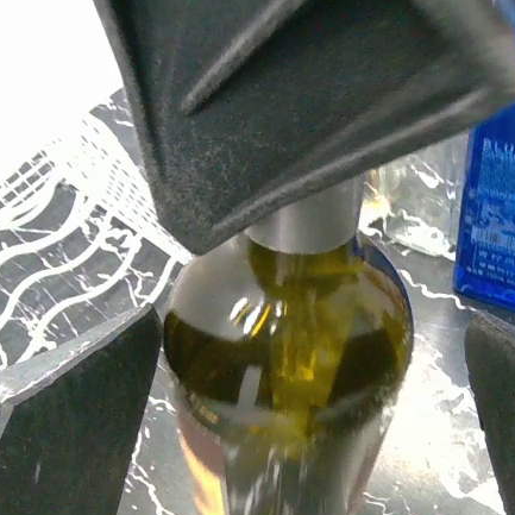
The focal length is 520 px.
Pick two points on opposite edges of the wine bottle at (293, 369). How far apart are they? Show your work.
Actual span ≈ 6.5 cm
Edges: (173, 391), (412, 349)
Apparent span = √((412 - 173)² + (391 - 349)²) = 243 px
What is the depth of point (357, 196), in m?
0.116
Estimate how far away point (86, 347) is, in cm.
11.1
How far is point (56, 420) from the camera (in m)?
0.093
